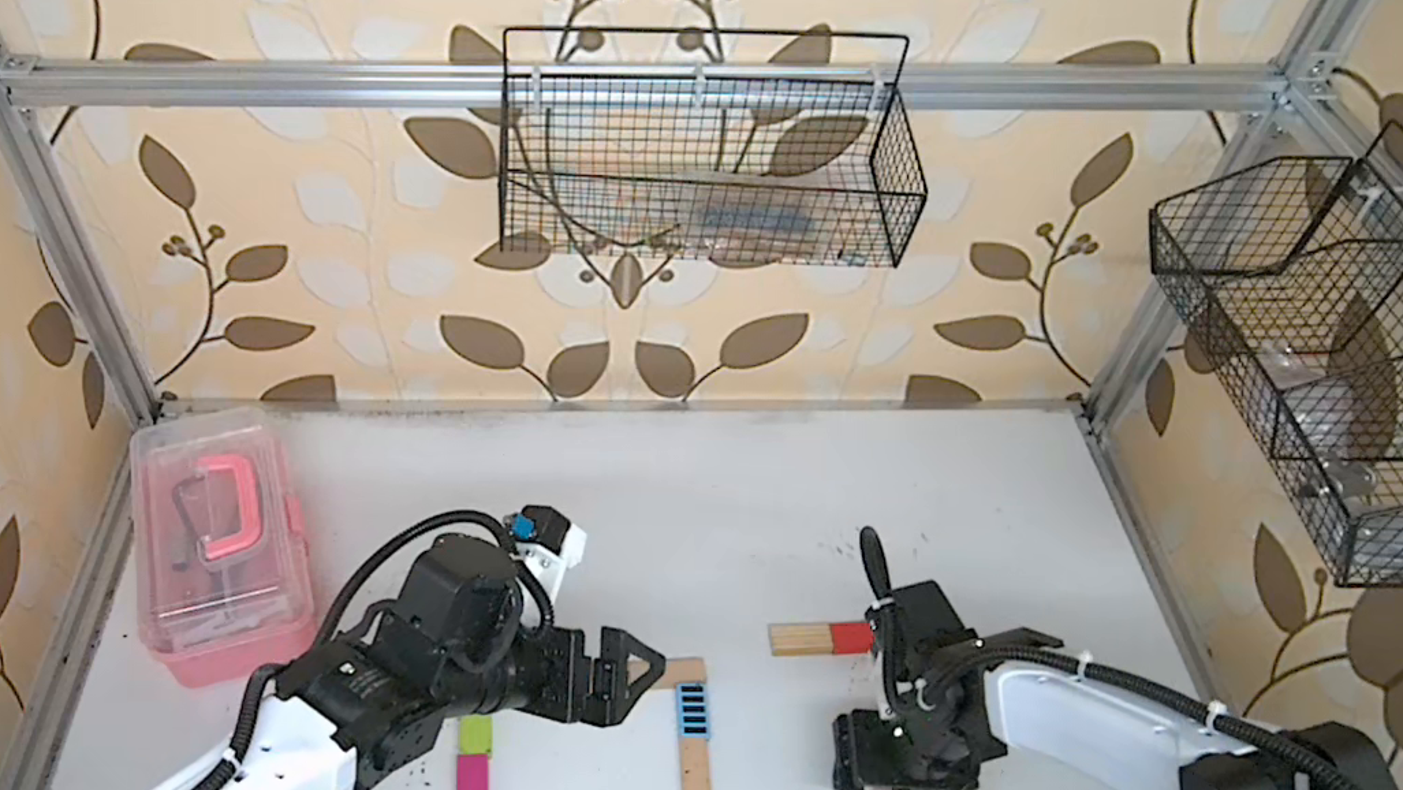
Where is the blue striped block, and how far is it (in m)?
(696, 708), 0.956 m
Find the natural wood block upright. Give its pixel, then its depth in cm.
(694, 753), 93.5 cm
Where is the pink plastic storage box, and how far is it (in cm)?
(224, 577), 96.9 cm
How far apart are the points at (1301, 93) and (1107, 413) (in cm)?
42.1
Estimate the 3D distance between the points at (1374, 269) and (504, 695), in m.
0.768
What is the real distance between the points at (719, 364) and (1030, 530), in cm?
39.9
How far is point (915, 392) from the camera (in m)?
1.257
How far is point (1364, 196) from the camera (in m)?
0.813
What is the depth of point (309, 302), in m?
1.149
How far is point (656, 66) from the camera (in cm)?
93.8
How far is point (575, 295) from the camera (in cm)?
114.1
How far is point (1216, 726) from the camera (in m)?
0.525
